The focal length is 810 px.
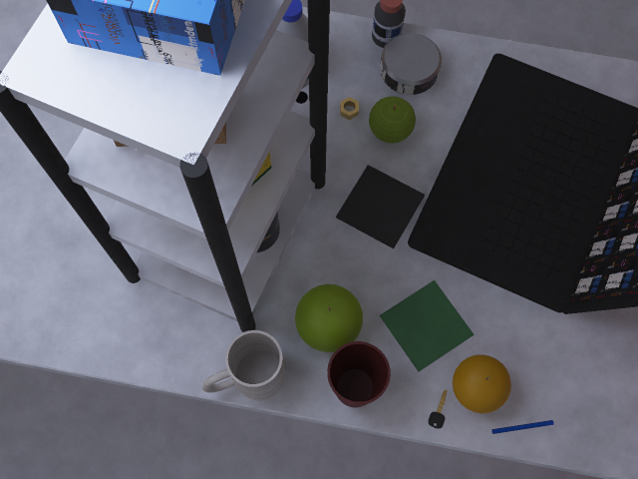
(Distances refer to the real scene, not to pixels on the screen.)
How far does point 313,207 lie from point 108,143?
1.273ft

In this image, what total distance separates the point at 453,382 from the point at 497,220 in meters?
0.23

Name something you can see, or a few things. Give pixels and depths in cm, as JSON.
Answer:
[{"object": "tile", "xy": [426, 325], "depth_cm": 103.8}, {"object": "nut", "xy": [349, 103], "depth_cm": 114.1}]

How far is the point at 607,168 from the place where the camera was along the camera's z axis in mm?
1103

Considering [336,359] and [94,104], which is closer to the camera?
[94,104]

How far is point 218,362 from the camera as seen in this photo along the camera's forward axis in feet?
3.36

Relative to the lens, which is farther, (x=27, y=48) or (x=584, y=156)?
(x=584, y=156)

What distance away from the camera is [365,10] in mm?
2174

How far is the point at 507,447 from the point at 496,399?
78mm

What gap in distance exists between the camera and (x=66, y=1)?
0.56 m

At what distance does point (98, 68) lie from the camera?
0.61 m

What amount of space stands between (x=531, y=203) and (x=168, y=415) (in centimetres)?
105.1

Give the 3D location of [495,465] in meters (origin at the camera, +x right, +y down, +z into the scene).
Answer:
(0.388, 0.495, 1.774)

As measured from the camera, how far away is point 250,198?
0.91 metres

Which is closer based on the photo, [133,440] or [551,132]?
[551,132]

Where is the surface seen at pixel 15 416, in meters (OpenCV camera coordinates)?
(-0.678, 0.395, 1.807)

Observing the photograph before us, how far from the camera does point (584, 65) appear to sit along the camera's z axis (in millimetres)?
1171

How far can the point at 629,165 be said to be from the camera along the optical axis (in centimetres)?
107.6
